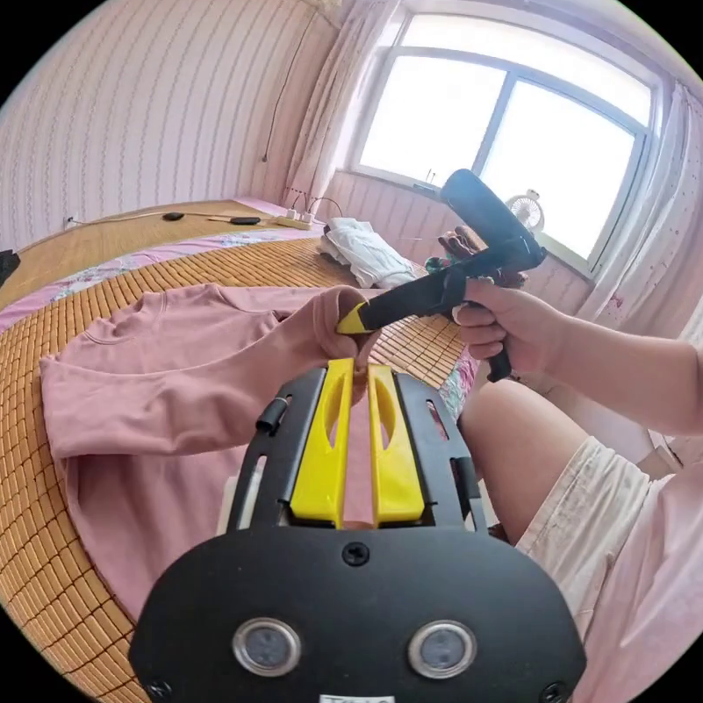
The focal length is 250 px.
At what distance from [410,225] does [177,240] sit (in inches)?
61.13

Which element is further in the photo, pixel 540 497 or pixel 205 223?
pixel 205 223

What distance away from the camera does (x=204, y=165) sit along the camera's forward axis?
1360 mm

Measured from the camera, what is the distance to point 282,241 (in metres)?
1.034

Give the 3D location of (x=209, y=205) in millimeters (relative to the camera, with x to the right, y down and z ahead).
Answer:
(-1000, -1014, 1406)

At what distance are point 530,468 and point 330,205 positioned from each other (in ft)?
7.597

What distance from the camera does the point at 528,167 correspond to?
1229 mm

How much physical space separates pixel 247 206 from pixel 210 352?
1608 millimetres

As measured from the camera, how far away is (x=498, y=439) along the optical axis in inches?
15.17

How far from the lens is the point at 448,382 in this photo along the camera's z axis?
21.54 inches

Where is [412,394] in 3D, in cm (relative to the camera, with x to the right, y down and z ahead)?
(2.5, 1.7, 9.8)

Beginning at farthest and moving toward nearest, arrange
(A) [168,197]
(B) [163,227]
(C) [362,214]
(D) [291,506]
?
1. (C) [362,214]
2. (A) [168,197]
3. (B) [163,227]
4. (D) [291,506]

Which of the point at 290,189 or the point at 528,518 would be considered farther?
the point at 290,189

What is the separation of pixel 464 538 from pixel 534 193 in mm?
1943

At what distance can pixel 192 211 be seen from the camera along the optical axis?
1.243 metres

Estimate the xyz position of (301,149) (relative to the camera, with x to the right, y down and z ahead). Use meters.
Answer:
(-0.452, -1.724, 1.701)

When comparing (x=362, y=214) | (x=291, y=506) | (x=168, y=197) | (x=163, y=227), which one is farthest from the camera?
(x=362, y=214)

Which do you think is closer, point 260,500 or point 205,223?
point 260,500

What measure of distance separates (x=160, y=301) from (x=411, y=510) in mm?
637

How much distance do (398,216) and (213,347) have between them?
5.889 ft

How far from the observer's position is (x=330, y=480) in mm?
67

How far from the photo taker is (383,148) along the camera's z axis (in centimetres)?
171.7

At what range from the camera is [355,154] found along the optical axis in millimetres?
1798
